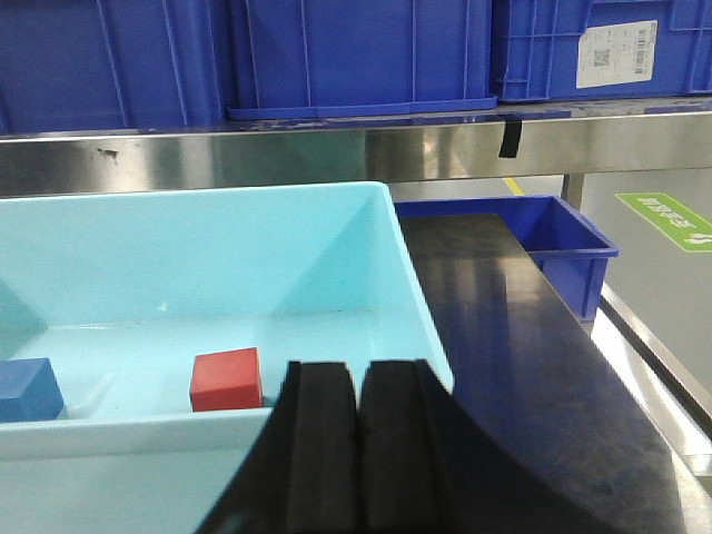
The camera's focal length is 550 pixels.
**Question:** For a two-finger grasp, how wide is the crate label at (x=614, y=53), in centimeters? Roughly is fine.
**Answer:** Approximately 10 centimeters.

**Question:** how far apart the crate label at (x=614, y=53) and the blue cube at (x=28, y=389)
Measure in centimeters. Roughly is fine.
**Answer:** About 72 centimeters, straight-line.

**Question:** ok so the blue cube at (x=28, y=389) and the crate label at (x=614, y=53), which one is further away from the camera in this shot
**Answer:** I think the crate label.

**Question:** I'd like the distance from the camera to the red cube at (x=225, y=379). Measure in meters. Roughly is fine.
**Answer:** It's about 0.29 meters away.

